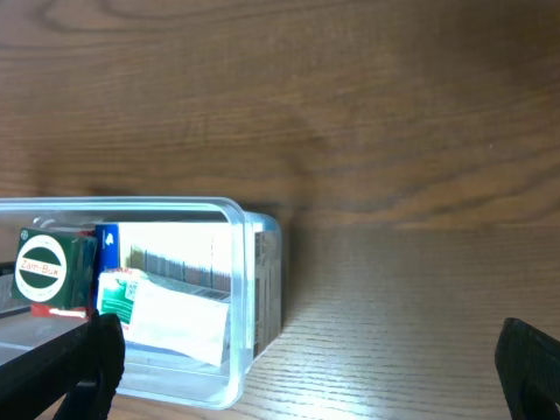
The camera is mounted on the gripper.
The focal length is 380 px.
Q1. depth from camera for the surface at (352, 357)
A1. 30.2 cm

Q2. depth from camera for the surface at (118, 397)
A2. 38.6 cm

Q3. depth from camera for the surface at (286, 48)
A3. 33.2 cm

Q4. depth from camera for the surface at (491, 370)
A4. 26.4 cm

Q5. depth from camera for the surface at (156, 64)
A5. 38.3 cm

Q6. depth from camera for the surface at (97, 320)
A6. 9.0 cm

